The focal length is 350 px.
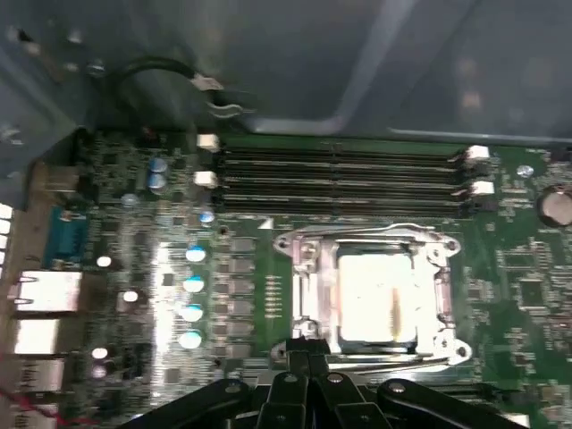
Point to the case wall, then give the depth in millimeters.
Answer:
[447,63], 147 millimeters

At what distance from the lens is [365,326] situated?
0.584 feet

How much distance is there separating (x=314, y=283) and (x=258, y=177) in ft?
0.216

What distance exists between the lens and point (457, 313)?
191mm

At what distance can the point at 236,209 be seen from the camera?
192mm

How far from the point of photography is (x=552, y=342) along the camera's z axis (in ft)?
0.631

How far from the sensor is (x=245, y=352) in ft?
0.565

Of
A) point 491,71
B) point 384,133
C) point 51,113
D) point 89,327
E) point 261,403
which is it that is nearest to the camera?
point 261,403

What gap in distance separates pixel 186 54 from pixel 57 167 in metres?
0.082

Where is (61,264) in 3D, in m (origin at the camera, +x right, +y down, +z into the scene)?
(-0.112, 0.023, 0.175)

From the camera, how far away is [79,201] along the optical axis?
7.10 inches

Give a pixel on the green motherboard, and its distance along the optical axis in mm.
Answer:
(527,277), 200 mm

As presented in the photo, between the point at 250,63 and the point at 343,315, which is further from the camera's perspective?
the point at 343,315

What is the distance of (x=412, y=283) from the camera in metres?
0.185

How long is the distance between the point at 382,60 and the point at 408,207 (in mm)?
86

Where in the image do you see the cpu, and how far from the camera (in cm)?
[374, 296], 18.2 cm

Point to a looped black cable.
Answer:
[161,65]

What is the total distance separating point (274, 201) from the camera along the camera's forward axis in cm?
19.5

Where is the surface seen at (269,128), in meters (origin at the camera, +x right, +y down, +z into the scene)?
(-0.010, -0.052, 0.205)

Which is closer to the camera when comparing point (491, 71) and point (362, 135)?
point (491, 71)
